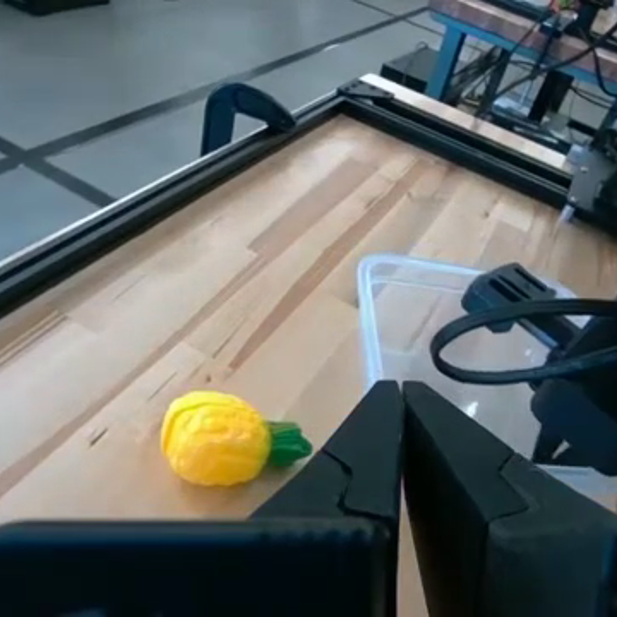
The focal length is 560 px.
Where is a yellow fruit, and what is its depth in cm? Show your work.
Position in the image: (215, 431)
Opposite edges: (161, 437), (269, 437)
Span in pixels = 269 - 161 = 108 px
Actual span ≈ 5.5 cm
Depth = focal length × actual span / span in pixels = 560 × 5.5 / 108 = 28.5 cm
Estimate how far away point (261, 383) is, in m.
0.361
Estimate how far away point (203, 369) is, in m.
0.357
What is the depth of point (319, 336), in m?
0.405
